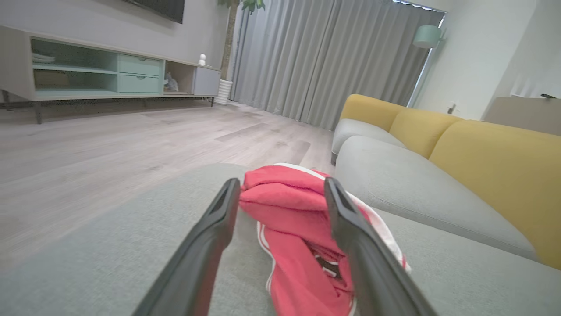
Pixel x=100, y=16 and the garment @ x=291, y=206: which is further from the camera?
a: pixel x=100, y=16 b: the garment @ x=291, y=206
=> a
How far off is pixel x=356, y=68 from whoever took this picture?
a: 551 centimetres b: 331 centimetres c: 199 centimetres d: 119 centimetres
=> b
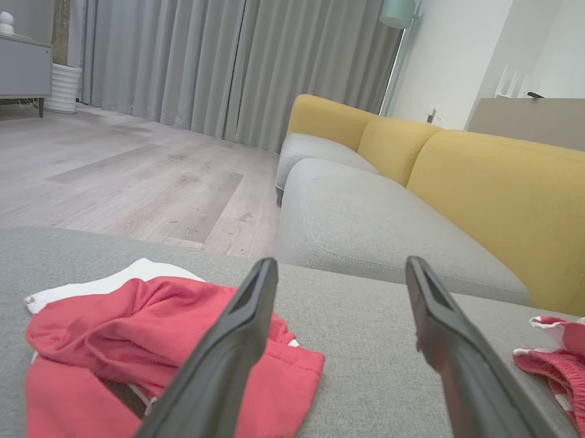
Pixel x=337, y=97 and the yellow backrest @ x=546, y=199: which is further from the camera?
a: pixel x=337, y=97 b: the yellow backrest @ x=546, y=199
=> a
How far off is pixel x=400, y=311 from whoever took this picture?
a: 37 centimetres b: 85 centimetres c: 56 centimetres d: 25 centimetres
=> a
